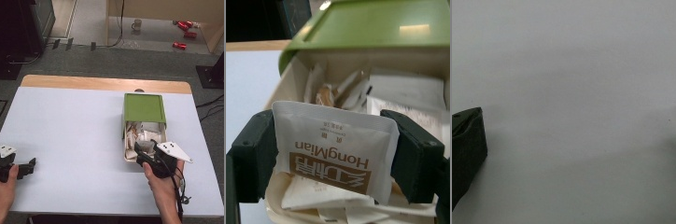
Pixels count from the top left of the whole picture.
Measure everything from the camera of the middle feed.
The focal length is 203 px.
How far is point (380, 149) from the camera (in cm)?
8.2
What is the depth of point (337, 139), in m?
0.086
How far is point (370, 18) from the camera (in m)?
0.190
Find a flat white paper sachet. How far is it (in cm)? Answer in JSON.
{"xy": [333, 151], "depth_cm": 8.7}
